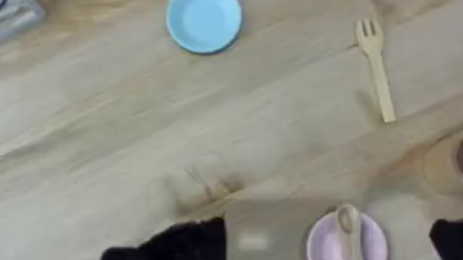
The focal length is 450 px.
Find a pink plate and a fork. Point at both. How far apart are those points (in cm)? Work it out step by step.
Pink plate: pixel (323, 247), depth ~ 45.2 cm
Fork: pixel (370, 37), depth ~ 47.6 cm
Difference in the image plane ~ 22.5 cm
Depth difference = 47.6 - 45.2 = 2.4 cm
Straight-line distance = sqrt(difference in the image plane**2 + depth difference**2) = sqrt(22.5**2 + 2.4**2) = 22.6 cm
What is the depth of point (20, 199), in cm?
47.2
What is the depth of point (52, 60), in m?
0.49
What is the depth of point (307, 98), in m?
0.47
